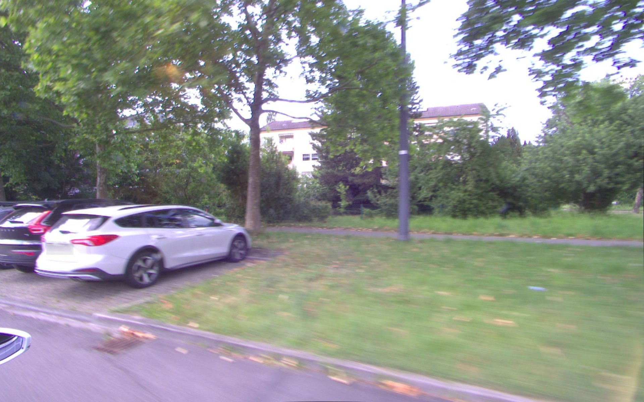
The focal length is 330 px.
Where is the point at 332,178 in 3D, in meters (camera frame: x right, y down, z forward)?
(0.88, -2.33, 27.72)

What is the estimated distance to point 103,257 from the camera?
5430 mm

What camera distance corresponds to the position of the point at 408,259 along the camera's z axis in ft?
25.4

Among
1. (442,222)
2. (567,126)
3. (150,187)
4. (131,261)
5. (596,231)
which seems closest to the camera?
(131,261)

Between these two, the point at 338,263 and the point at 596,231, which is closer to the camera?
the point at 338,263

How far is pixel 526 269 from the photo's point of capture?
6.42 meters

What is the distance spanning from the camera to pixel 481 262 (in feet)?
23.7

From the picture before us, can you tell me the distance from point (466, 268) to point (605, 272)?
2.40 m

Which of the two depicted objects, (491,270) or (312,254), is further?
(312,254)

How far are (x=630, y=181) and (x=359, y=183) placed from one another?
1569cm

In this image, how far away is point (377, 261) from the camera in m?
7.44

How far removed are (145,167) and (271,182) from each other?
24040 mm

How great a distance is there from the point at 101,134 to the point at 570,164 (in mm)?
22760

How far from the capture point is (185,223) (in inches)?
277

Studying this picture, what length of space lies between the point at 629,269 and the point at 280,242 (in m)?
8.58

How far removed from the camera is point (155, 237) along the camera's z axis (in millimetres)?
6243

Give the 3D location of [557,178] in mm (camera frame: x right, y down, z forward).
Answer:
(13578, -1571, 18975)

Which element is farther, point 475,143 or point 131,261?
point 475,143

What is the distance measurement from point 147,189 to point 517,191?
120ft

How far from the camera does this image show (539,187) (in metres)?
19.4

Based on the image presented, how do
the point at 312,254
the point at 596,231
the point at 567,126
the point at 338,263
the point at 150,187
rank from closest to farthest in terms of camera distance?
1. the point at 338,263
2. the point at 312,254
3. the point at 596,231
4. the point at 567,126
5. the point at 150,187

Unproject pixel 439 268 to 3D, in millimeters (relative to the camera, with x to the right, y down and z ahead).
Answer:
(2336, 1167, 6550)

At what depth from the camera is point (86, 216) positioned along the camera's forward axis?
19.0ft
